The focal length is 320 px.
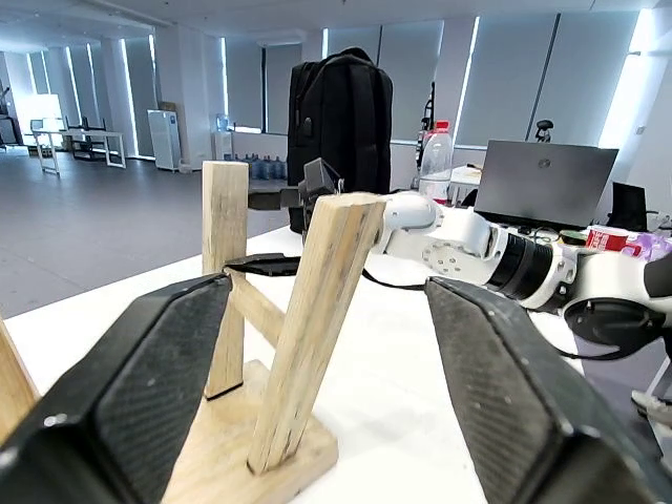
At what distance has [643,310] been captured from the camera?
249mm

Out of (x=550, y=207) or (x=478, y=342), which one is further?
(x=550, y=207)

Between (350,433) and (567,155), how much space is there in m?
0.994

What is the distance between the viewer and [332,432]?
0.999 ft

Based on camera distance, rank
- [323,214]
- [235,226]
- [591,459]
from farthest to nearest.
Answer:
1. [235,226]
2. [323,214]
3. [591,459]

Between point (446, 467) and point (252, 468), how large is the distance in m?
0.169

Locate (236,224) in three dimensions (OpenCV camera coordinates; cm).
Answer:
(-8.1, -3.6, 26.0)

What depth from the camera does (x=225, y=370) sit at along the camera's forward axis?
0.314 m

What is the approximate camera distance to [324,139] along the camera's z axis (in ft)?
2.345

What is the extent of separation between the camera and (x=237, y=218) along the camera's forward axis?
25.9 cm

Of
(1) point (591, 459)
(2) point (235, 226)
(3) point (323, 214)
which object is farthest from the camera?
(2) point (235, 226)

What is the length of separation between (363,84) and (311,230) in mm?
654

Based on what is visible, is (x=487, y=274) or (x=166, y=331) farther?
(x=487, y=274)

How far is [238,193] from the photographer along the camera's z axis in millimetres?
252

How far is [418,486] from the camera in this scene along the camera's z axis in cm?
26.4

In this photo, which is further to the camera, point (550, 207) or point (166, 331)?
point (550, 207)

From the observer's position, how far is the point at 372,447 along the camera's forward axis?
29.2cm

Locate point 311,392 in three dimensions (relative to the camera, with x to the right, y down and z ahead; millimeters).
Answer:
(-18, 91, 234)

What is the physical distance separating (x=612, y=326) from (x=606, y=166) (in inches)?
34.38

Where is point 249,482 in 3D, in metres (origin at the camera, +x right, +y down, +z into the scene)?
(-0.065, 0.162, 0.241)

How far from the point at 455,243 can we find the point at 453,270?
30 mm

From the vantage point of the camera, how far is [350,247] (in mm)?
191

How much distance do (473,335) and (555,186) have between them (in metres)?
1.074
